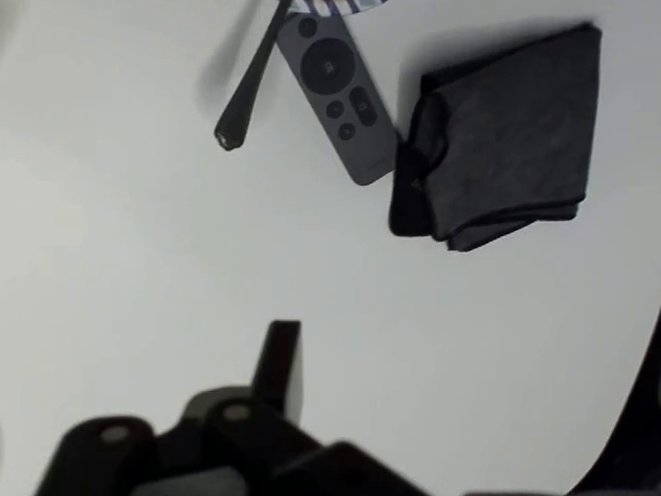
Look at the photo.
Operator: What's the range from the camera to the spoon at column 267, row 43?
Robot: It's 0.413 meters away.
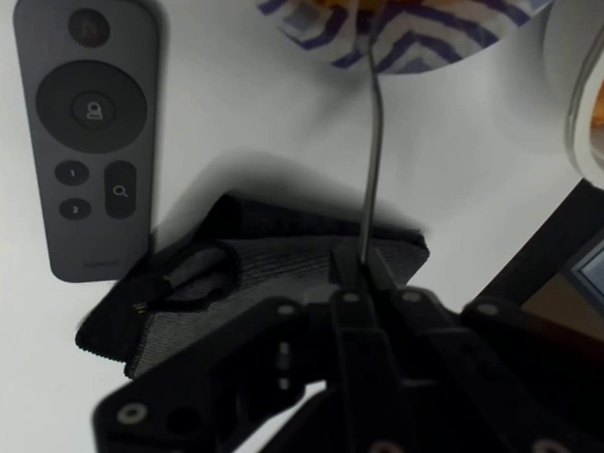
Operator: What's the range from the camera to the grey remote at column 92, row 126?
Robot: It's 0.174 meters away.
